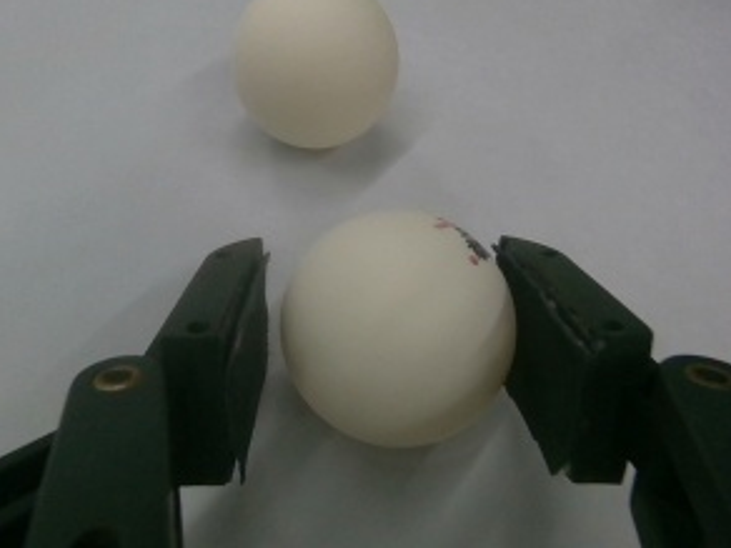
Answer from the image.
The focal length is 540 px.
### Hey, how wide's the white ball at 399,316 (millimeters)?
33

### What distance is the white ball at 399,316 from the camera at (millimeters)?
68

